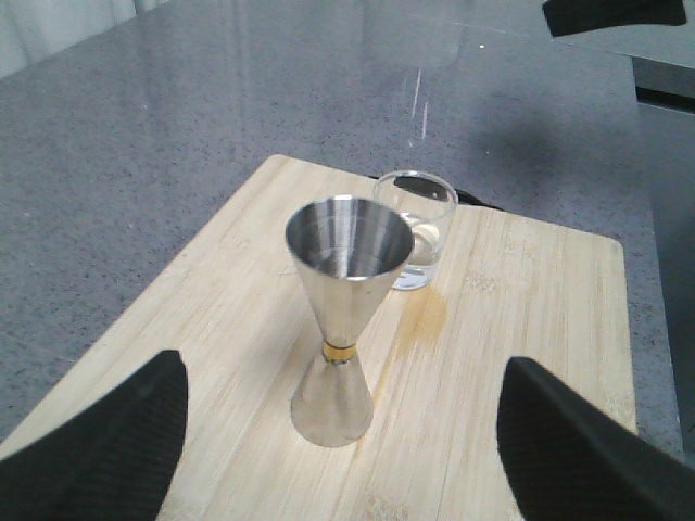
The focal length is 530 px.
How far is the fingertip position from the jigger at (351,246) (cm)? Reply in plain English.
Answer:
Estimated at 9.9 cm.
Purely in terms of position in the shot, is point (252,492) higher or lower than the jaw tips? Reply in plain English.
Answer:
Point (252,492) is lower in the shot.
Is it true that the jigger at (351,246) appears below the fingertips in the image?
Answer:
No.
